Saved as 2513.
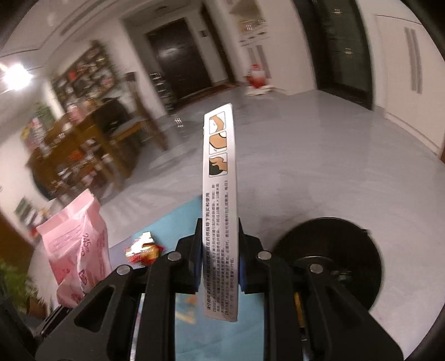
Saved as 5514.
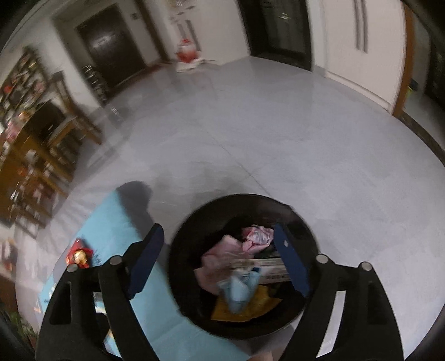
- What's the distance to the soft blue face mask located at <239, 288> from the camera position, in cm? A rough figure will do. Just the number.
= 23
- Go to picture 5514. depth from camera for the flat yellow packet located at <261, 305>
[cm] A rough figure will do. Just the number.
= 22
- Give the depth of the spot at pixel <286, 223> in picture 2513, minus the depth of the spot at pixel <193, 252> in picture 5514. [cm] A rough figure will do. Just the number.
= 41
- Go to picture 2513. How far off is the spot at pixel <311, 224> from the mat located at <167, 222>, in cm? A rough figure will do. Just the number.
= 37
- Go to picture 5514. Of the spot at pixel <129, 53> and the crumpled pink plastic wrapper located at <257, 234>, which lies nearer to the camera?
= crumpled pink plastic wrapper located at <257, 234>
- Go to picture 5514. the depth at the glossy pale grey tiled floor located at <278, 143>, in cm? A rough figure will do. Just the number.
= 78
